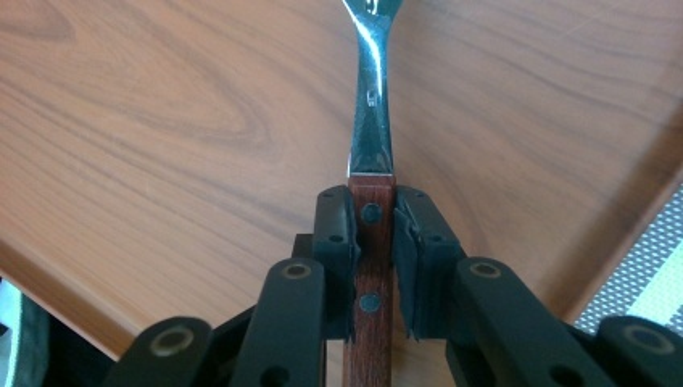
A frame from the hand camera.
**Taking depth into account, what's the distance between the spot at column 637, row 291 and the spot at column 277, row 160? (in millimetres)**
Close to 134 mm.

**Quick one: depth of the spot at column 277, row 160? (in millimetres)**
Looks like 140 mm.

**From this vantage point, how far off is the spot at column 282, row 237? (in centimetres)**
I'd estimate 14.3 cm.

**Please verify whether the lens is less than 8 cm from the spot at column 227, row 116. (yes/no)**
no

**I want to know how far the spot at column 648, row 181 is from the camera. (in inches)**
Approximately 4.2 in.

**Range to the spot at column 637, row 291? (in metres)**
Somewhere near 0.115 m.

